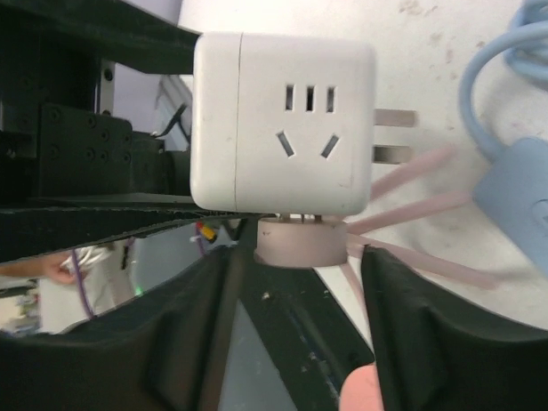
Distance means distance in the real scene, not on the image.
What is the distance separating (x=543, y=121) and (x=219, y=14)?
1.452 feet

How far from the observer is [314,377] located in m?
0.360

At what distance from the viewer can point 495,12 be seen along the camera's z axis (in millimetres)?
207

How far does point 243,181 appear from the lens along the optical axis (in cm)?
11.8

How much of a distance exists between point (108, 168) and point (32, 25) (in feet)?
0.218

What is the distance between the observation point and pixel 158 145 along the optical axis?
1.499 feet

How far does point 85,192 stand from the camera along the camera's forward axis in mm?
181

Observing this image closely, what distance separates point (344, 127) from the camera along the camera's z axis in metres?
0.115

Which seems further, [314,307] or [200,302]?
[314,307]

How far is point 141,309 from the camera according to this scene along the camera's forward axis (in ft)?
0.284

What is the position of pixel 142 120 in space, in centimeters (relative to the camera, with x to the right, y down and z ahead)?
(-25.3, -16.6, 77.6)

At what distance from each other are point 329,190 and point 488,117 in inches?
6.00

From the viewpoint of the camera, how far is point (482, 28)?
0.214 metres

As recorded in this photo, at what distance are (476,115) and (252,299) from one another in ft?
1.070

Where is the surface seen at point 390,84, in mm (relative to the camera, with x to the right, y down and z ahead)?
(85, -88, 274)

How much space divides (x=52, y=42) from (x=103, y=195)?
6.8cm

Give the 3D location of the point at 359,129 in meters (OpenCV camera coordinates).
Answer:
(0.026, -0.023, 0.115)

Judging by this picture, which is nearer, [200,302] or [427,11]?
[200,302]

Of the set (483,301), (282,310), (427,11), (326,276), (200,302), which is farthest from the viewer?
(282,310)

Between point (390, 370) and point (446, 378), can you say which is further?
point (390, 370)

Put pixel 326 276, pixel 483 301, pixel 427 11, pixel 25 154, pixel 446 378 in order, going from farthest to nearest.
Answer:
pixel 326 276 → pixel 427 11 → pixel 483 301 → pixel 25 154 → pixel 446 378

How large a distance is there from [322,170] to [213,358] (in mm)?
63

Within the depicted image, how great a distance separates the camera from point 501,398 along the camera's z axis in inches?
2.00
